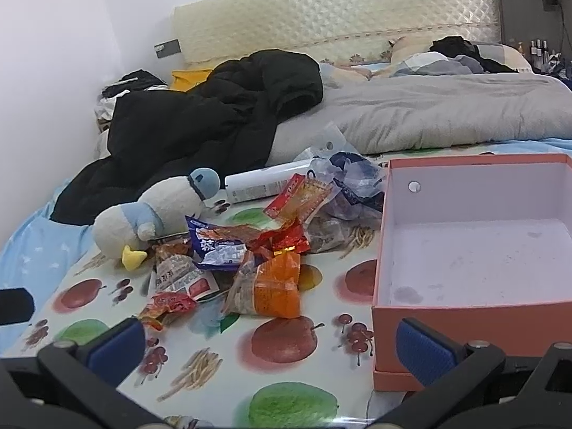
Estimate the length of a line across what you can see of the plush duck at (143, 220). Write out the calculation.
Real size ≈ 25.7 cm
Edge pixels: (102, 252), (212, 169)
Apparent size = √((212 - 102)² + (252 - 169)²) = 138 px
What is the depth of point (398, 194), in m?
0.60
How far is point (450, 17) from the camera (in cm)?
165.8
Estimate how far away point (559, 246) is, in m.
0.47
